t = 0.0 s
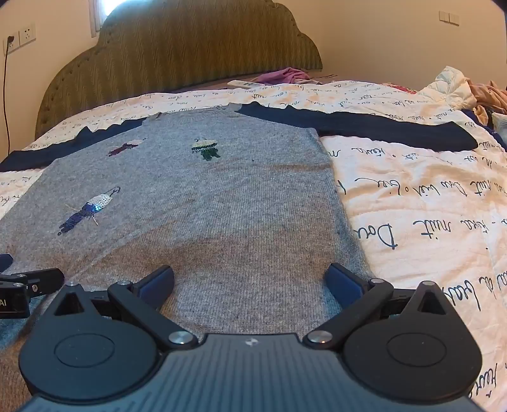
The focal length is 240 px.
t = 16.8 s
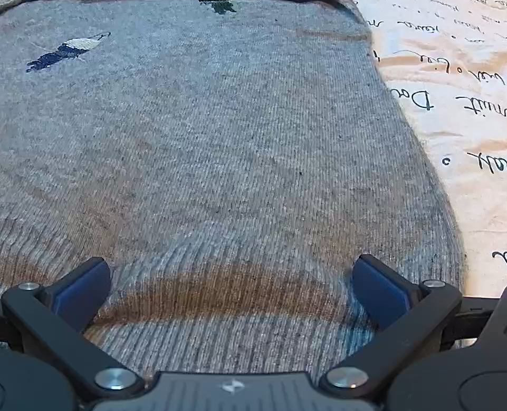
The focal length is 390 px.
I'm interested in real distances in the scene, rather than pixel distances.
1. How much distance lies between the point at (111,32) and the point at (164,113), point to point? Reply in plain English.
Straight-line distance, the point at (111,32) to the point at (164,113): 0.140 metres.
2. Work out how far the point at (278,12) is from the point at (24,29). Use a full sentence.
The point at (278,12) and the point at (24,29) sit about 0.242 metres from each other.
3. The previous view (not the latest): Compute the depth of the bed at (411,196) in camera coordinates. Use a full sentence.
The bed at (411,196) has a depth from the camera of 0.187 metres.
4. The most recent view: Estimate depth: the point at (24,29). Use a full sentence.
The image puts the point at (24,29) at a depth of 0.299 metres.
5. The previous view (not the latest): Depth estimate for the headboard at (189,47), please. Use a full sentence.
The headboard at (189,47) lies at roughly 0.972 metres from the camera.
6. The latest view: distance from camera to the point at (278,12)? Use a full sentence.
The camera depth at the point at (278,12) is 0.332 metres.
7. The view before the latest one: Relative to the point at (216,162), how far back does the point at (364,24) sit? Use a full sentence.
With the point at (216,162) set to zero depth, the point at (364,24) sits at 1.034 metres.
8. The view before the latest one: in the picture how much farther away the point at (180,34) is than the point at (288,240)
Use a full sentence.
Subtracting the depth of the point at (288,240) from that of the point at (180,34) gives 0.740 metres.
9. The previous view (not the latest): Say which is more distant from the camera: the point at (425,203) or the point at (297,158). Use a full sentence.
Of the point at (425,203) and the point at (297,158), the one sitting further away is the point at (297,158).
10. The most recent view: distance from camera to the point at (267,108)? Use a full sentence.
The point at (267,108) appears at a camera distance of 0.216 metres.
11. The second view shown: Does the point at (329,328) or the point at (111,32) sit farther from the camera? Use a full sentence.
Between the point at (329,328) and the point at (111,32), the greater distance from the camera belongs to the point at (111,32).
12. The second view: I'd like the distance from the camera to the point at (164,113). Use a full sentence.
Looking through the camera, the point at (164,113) is about 0.208 metres away.
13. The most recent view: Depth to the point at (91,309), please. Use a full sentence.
As far as I can tell, the point at (91,309) is 0.112 metres from the camera.
